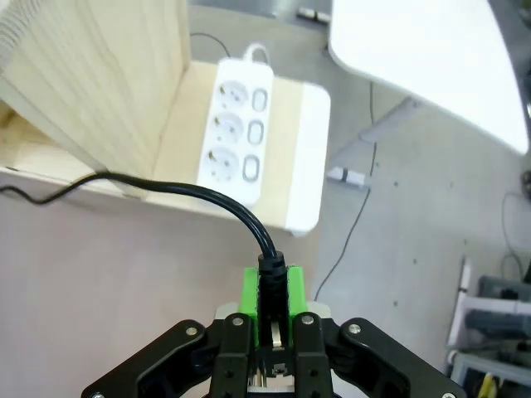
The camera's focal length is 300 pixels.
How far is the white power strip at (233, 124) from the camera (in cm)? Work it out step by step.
Actual size ≈ 6.7 cm
Opposite edges: (207, 121), (267, 128)
Apparent size = √((267 − 207)² + (128 − 121)²) = 60 px
Distance = focal length × actual size ÷ apparent size = 300 × 6.7 ÷ 60 = 33.5 cm
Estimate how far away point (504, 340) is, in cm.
129.6
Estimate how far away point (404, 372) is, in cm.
7.5
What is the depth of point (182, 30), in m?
0.291
